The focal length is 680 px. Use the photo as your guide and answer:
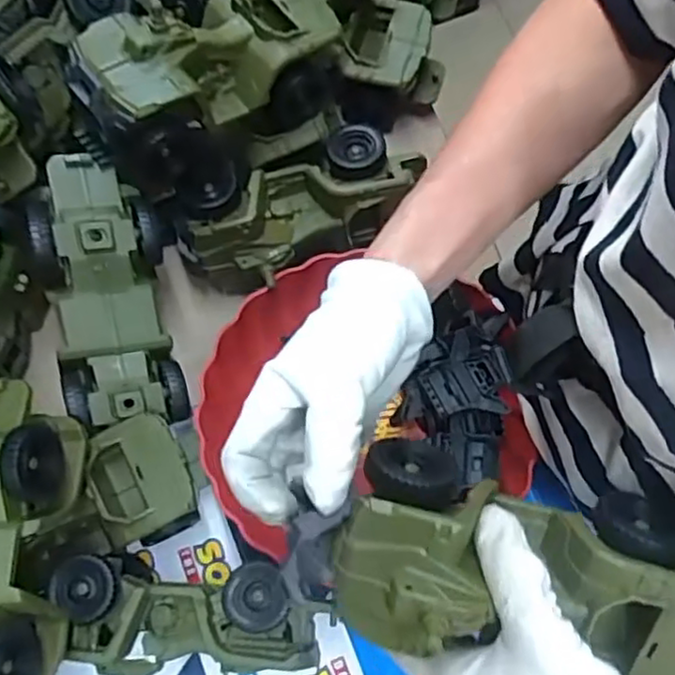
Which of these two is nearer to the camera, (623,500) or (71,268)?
(623,500)

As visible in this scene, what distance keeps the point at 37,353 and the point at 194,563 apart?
0.211 metres

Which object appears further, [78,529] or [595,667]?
[78,529]

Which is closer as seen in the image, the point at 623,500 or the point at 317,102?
the point at 623,500

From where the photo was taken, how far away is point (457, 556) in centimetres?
28.0

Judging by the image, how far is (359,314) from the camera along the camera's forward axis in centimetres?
32.6

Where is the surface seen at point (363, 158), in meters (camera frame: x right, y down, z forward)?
(0.021, -0.130, 0.518)

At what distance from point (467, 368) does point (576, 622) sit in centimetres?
24.5

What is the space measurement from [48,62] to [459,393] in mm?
372

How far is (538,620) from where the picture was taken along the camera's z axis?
267 millimetres

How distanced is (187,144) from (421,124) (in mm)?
229

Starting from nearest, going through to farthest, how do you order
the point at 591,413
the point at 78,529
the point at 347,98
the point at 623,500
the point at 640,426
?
the point at 640,426 → the point at 623,500 → the point at 591,413 → the point at 78,529 → the point at 347,98

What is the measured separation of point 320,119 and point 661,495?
0.374 meters

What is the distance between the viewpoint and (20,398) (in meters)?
0.433

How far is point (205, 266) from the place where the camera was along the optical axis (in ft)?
1.728

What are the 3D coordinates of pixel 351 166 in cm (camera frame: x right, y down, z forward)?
(1.2, -12.4, 51.7)

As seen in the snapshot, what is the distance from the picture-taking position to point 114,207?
485mm

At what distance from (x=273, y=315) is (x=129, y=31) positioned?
19.9cm

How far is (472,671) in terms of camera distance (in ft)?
0.928

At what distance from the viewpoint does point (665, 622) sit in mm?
270

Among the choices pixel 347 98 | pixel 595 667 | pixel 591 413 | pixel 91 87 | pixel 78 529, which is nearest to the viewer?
pixel 595 667

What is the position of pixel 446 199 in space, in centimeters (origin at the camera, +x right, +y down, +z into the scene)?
(5.6, -6.9, 34.8)

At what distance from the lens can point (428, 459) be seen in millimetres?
321
